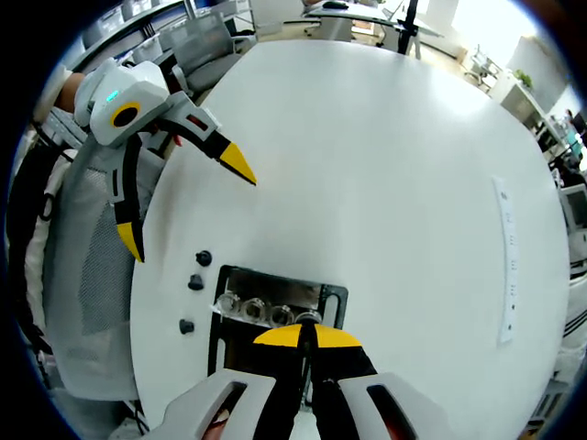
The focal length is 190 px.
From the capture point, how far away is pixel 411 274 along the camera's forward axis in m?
0.195

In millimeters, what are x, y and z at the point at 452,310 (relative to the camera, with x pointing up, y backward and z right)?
(-97, -180, 188)

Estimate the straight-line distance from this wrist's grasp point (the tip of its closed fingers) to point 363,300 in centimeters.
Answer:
8.9

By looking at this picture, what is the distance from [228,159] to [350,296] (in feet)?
0.604

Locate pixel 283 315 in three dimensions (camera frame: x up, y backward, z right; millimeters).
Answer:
(-64, -143, -16)

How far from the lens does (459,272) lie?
0.629 ft

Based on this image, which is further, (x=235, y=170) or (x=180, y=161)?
(x=180, y=161)

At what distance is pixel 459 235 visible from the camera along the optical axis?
0.204m

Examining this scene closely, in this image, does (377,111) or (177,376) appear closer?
(177,376)

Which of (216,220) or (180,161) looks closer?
(216,220)

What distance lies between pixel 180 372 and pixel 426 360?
1.039ft

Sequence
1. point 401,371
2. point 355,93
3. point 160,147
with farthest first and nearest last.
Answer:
point 160,147
point 355,93
point 401,371

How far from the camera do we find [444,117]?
0.262 metres

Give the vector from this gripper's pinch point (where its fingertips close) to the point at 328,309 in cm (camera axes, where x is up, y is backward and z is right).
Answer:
(-1.6, -6.3, 2.1)

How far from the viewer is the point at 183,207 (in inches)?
8.92

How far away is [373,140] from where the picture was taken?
0.243m

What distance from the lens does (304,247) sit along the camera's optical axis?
0.682ft

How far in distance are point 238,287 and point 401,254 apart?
0.174m

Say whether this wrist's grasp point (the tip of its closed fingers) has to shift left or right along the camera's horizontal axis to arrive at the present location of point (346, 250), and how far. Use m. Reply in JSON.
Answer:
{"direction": "right", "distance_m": 0.041}

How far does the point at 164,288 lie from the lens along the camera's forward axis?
0.200 meters

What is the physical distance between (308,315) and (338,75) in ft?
1.369

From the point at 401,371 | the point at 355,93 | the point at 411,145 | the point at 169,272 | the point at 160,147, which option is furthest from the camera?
the point at 160,147

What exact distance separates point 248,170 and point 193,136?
0.219 ft

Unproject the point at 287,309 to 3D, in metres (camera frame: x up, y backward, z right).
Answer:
(-0.060, -0.146, -0.013)

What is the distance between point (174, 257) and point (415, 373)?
1.110 feet

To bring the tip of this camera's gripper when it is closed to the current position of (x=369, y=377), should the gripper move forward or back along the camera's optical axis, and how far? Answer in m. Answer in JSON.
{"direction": "back", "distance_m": 0.071}

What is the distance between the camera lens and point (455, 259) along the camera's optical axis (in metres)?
0.196
